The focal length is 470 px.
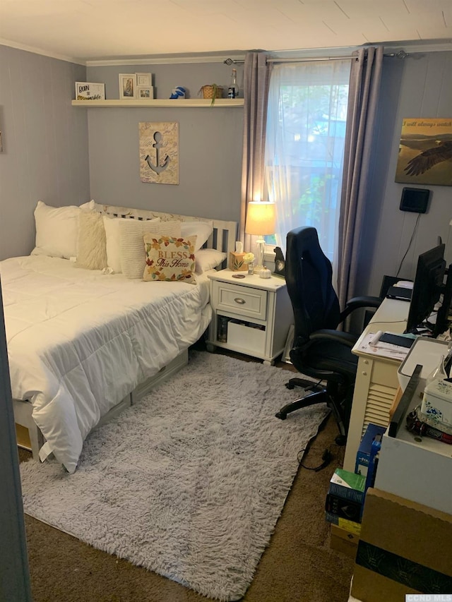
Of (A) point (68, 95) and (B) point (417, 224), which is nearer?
(B) point (417, 224)

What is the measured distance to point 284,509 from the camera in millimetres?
2107

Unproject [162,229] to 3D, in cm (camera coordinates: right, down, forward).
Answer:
(-48, -54, 347)

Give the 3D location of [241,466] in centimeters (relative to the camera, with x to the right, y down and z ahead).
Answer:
(8, 83, 235)

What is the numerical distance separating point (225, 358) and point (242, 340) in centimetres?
19

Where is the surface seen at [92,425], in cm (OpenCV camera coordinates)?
(-71, 66, 248)

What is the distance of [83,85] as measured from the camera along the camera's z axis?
412 centimetres

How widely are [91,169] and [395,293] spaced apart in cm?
311

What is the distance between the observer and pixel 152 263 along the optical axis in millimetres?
3363

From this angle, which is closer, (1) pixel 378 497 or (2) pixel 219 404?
(1) pixel 378 497

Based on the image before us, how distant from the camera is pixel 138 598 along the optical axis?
168 centimetres

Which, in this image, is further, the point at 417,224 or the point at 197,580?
the point at 417,224

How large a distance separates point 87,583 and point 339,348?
5.44ft

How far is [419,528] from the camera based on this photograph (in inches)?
38.4

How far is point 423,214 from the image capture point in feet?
10.3

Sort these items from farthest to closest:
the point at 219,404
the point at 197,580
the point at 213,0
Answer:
the point at 219,404
the point at 213,0
the point at 197,580

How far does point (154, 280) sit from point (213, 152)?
48.6 inches

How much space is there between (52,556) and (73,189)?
332 centimetres

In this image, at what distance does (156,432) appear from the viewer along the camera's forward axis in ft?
8.54

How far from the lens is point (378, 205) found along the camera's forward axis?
3277mm

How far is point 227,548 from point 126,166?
11.1ft

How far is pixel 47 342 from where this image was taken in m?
2.31

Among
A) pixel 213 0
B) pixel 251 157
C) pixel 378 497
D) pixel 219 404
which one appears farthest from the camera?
pixel 251 157
